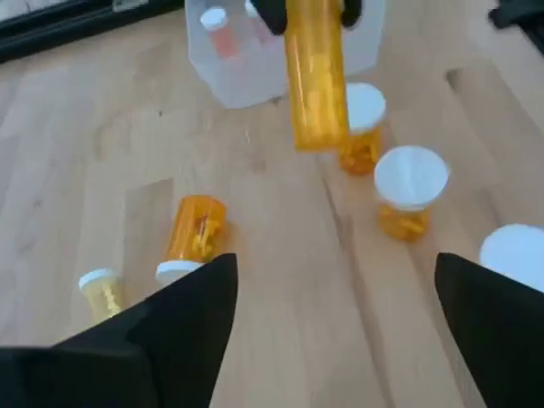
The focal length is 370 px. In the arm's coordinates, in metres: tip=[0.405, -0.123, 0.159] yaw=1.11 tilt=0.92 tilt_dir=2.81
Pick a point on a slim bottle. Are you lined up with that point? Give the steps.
Slim bottle: at (314, 40)
Spot straight below the gripper: (360, 362)
Gap right in the image ≈ -0.003 m
Gap up in the image ≈ 0.081 m
Image right, in the arm's axes = (cos(yaw), sin(yaw)) = (cos(1.11), sin(1.11)) = (0.445, 0.896)
Image up, in the arm's axes = (-sin(yaw), cos(yaw)) = (-0.896, 0.445)
Move = gap right · image right + gap up · image up = -0.003 · (0.445, 0.896) + 0.081 · (-0.896, 0.445) = (-0.074, 0.033) m
Goal = tip + move = (0.405, -0.123) + (-0.074, 0.033) = (0.331, -0.090) m
Length of the move = √((-0.074)² + 0.033²) = 0.081 m
Lined up (within 0.02 m)? 0.081 ≥ 0.02, so no
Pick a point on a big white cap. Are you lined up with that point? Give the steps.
Big white cap: at (411, 170)
Spot straight below the gripper: (360, 362)
Gap right in the image ≈ 0.043 m
Gap up in the image ≈ 0.103 m
Image right, in the arm's axes = (cos(yaw), sin(yaw)) = (cos(1.11), sin(1.11)) = (0.445, 0.896)
Image up, in the arm's axes = (-sin(yaw), cos(yaw)) = (-0.896, 0.445)
Move = gap right · image right + gap up · image up = 0.043 · (0.445, 0.896) + 0.103 · (-0.896, 0.445) = (-0.073, 0.084) m
Goal = tip + move = (0.405, -0.123) + (-0.073, 0.084) = (0.332, -0.039) m
Length of the move = √((-0.073)² + 0.084²) = 0.111 m
Lined up (within 0.02 m)? 0.111 ≥ 0.02, so no
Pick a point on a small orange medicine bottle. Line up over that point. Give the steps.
Small orange medicine bottle: at (359, 152)
Spot straight below the gripper: (360, 362)
Gap right in the image ≈ 0.012 m
Gap up in the image ≈ 0.154 m
Image right, in the arm's axes = (cos(yaw), sin(yaw)) = (cos(1.11), sin(1.11)) = (0.445, 0.896)
Image up, in the arm's axes = (-sin(yaw), cos(yaw)) = (-0.896, 0.445)
Move = gap right · image right + gap up · image up = 0.012 · (0.445, 0.896) + 0.154 · (-0.896, 0.445) = (-0.133, 0.079) m
Goal = tip + move = (0.405, -0.123) + (-0.133, 0.079) = (0.272, -0.044) m
Length of the move = √((-0.133)² + 0.079²) = 0.155 m
Lined up already (within 0.02 m)? 0.155 ≥ 0.02, so no
